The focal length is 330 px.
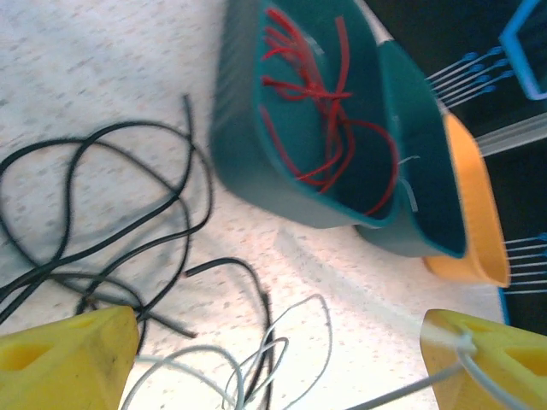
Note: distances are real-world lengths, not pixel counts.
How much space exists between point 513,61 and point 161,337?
76.7cm

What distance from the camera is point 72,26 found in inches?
7.49

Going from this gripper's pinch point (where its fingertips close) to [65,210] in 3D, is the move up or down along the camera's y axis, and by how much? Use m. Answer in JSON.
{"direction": "up", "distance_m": 0.031}

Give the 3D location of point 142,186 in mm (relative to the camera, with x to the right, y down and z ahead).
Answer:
(-77, -11, 195)

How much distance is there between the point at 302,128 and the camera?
0.32 m

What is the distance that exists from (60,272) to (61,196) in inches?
1.52

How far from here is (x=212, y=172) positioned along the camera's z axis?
9.17 inches

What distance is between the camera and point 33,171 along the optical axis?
6.24 inches

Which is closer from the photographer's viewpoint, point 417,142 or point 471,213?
point 417,142

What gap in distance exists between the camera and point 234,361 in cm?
20.7

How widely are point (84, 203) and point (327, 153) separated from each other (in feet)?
0.73

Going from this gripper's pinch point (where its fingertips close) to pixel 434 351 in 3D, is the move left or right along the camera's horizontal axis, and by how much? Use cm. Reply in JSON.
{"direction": "right", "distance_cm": 4.1}

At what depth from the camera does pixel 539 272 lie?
672 mm

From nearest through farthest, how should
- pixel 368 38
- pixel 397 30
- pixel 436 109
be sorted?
pixel 368 38 → pixel 436 109 → pixel 397 30

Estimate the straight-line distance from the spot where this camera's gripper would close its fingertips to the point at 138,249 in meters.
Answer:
0.12

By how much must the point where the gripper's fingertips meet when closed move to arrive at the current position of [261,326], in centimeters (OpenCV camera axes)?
(-0.9, 5.0, 13.6)

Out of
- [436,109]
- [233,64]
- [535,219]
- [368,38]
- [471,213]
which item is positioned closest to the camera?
[233,64]

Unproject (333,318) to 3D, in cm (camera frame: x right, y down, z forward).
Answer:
(5.2, 9.7, 28.5)

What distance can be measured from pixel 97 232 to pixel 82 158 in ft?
0.13

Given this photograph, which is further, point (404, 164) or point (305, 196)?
point (404, 164)

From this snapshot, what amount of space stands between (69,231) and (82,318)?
0.09 metres

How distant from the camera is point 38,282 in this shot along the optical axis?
5.52 inches

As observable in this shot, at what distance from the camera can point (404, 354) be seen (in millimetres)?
350

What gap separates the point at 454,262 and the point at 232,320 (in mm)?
318

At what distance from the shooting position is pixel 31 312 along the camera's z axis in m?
0.14

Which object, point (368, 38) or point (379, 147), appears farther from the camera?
point (368, 38)

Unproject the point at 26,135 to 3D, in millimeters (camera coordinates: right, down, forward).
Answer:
(-120, -34, 160)
